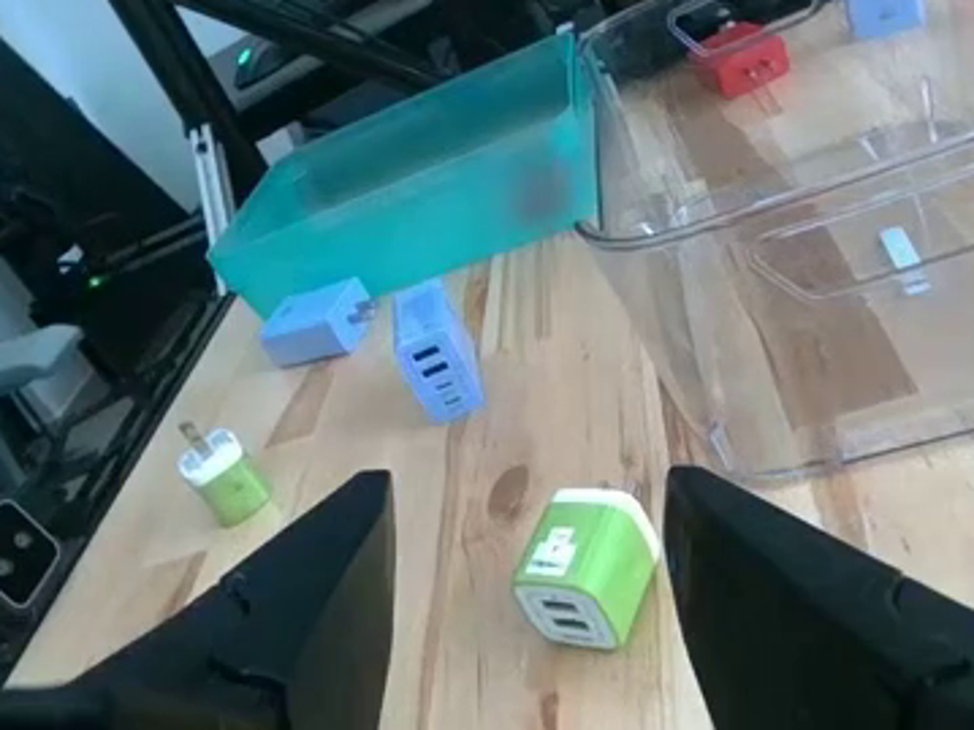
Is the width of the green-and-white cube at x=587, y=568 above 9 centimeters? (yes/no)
no
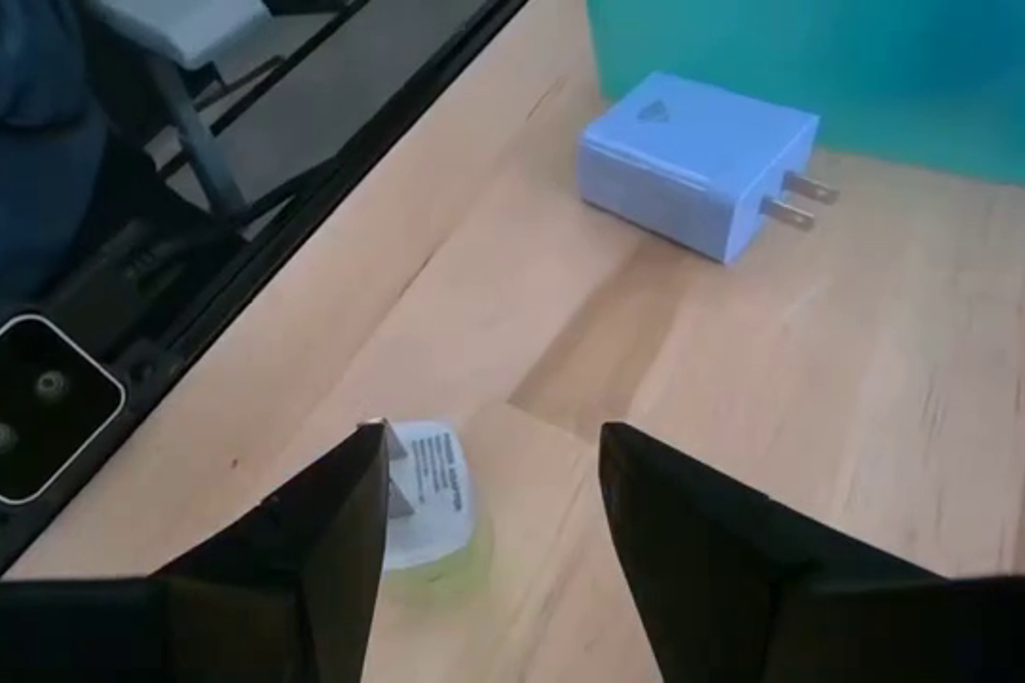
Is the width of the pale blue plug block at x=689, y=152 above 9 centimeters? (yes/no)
no
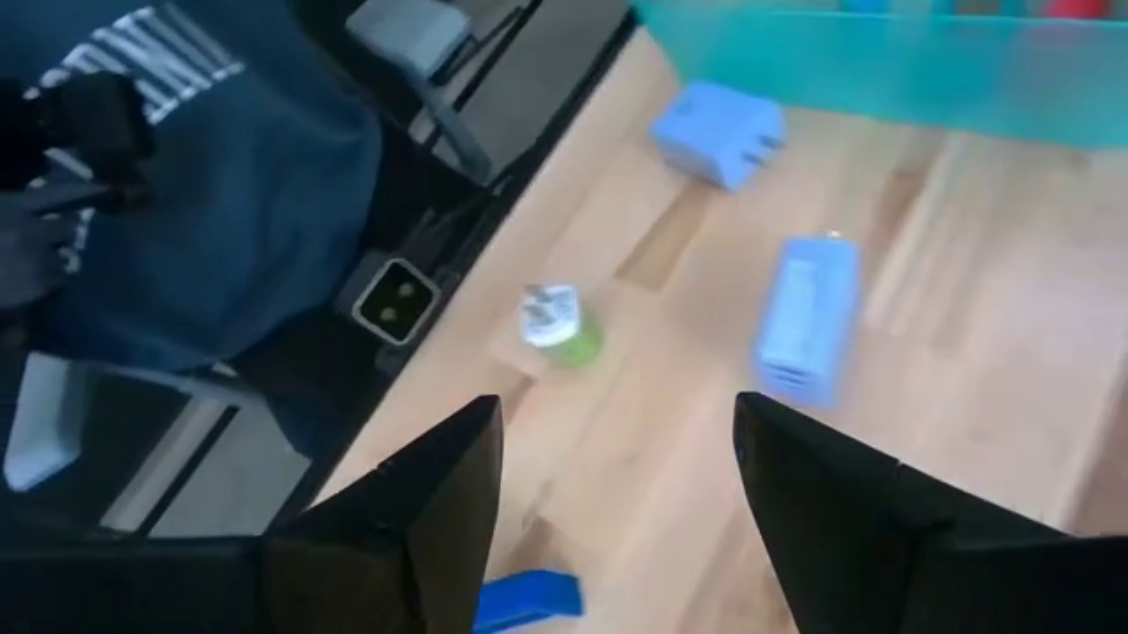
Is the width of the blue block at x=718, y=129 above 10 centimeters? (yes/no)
no
